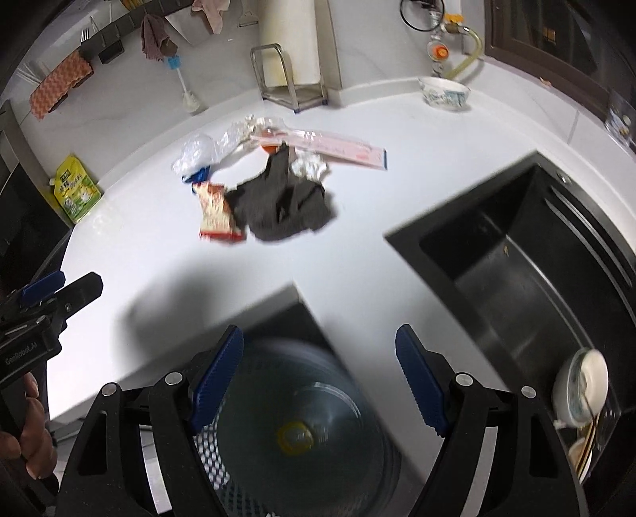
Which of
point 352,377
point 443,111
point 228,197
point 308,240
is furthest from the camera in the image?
point 443,111

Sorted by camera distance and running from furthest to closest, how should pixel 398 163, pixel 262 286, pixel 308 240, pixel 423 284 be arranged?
pixel 398 163, pixel 308 240, pixel 262 286, pixel 423 284

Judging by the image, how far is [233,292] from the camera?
22.0cm

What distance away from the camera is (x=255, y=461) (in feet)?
1.025

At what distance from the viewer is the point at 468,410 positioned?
2.19 inches

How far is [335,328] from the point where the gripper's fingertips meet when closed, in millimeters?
61

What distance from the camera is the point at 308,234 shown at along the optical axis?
0.245 metres

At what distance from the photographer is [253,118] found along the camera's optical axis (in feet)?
1.181

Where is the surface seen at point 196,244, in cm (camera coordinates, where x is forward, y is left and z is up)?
(26.5, 14.7, 3.3)

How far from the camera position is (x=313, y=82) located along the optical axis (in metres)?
0.338

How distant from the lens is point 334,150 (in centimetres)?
29.4

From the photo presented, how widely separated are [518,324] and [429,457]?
36.4cm

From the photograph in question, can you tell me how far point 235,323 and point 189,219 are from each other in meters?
0.173

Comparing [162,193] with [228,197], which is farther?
[162,193]

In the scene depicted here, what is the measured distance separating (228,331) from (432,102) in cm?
55.5

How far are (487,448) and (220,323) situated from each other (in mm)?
249

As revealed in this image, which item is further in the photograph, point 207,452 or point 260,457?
point 260,457

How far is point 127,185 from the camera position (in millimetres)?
433

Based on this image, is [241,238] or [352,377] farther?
[241,238]

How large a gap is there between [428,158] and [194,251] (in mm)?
329

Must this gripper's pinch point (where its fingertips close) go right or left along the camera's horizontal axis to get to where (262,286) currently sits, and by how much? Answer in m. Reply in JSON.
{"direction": "left", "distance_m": 0.053}

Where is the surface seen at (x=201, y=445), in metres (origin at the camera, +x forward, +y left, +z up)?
(0.240, 0.159, -0.234)

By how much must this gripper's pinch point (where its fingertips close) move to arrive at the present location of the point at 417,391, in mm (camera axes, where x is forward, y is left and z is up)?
(-46, -38, -11)

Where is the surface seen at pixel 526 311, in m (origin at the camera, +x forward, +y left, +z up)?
(0.342, -0.400, -0.076)

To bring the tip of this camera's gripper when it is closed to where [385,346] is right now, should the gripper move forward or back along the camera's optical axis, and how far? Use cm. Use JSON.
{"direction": "forward", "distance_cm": 4.5}

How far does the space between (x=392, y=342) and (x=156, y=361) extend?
225 millimetres

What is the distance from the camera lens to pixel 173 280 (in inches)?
9.46
